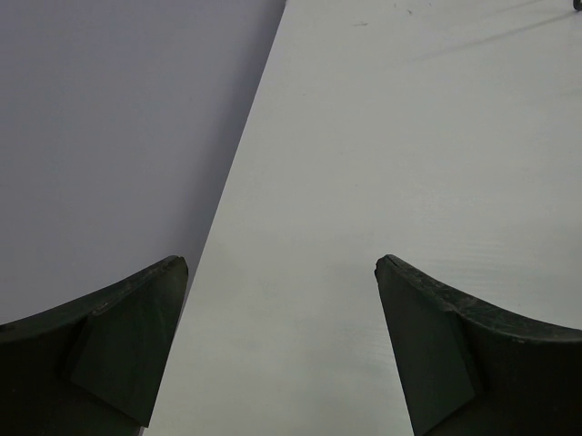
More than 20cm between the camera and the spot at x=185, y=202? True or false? true
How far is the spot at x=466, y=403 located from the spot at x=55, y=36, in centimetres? Looks like 34.6cm.
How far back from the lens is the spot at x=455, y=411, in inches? The depth is 3.2in.
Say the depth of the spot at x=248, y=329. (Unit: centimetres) Somewhere near 29.1cm.
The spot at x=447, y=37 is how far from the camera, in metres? That's 0.318m.
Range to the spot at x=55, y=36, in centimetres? It's roughly 27.1cm from the lens.
